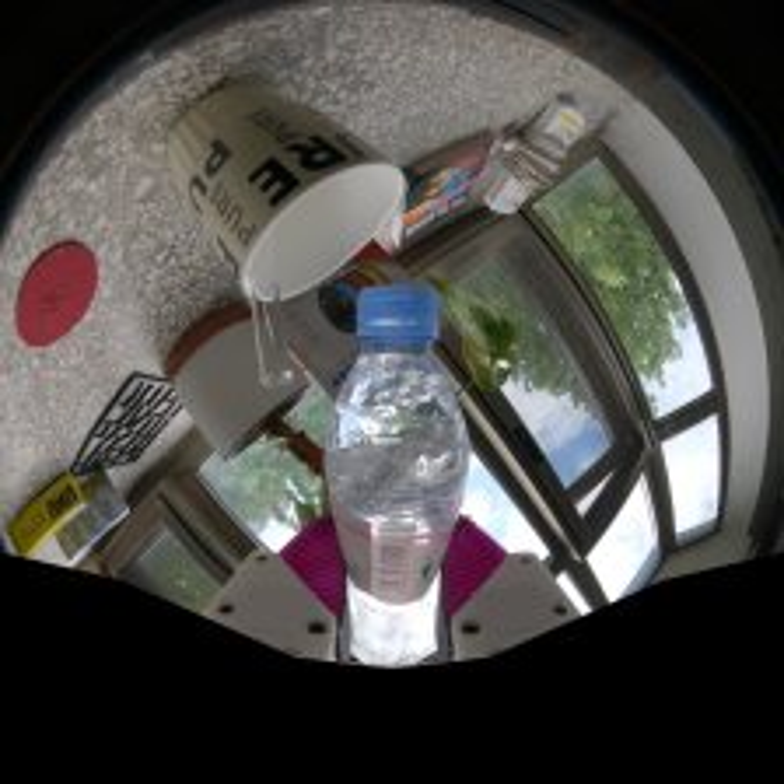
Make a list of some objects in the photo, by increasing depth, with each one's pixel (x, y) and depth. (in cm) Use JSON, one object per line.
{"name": "colorful box", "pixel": [320, 320], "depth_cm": 41.3}
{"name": "green plant", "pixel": [491, 351], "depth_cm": 44.1}

